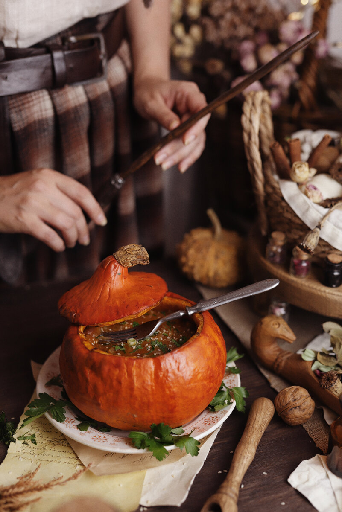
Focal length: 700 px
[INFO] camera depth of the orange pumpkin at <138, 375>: 673 mm
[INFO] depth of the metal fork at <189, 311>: 728 mm
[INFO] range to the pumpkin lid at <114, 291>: 723 mm
